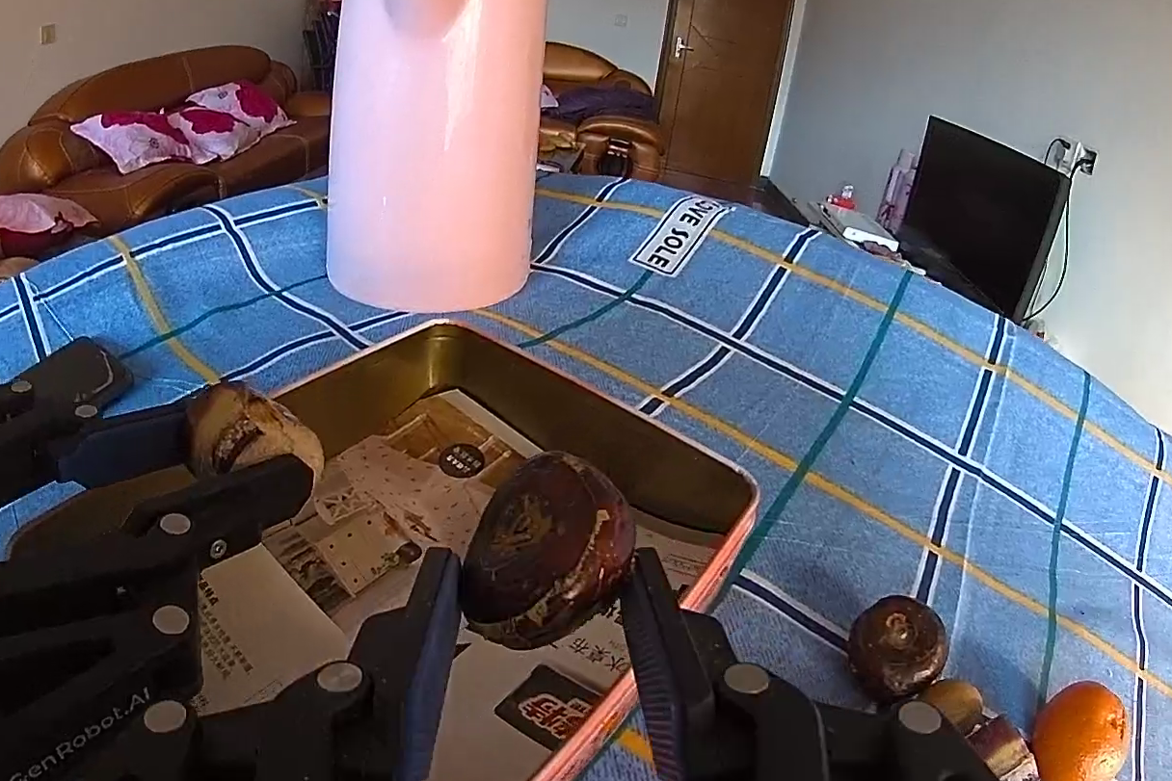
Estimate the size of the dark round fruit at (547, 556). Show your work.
True size ≈ 3.9 cm
Edges: (502, 644), (594, 466)
Size in pixels = √((594 - 502)² + (644 - 466)²) = 200 px
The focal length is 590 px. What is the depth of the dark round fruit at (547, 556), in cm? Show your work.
Depth = focal length · true size / size in pixels = 590 · 3.9 / 200 = 11.5 cm
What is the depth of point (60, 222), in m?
1.00
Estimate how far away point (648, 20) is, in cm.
338.4
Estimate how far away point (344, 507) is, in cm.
21.5
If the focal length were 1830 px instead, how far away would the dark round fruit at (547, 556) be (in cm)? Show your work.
Depth = focal length · true size / size in pixels = 1830 · 3.9 / 200 = 35.7 cm
